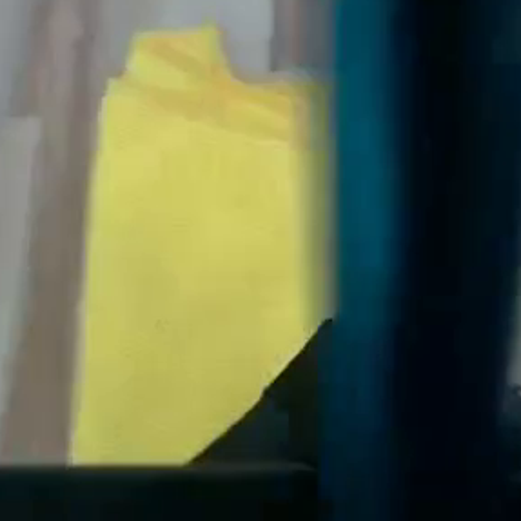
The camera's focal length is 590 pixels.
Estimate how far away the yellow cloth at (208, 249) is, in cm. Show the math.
Real size ≈ 8.5 cm
Edges: (88, 241), (314, 257)
Apparent size = √((314 − 88)² + (257 − 241)²) = 227 px
Depth = focal length × real size / apparent size = 590 × 8.5 / 227 = 22.1 cm
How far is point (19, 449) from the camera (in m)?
0.200
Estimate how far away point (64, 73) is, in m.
0.249
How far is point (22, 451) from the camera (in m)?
0.200
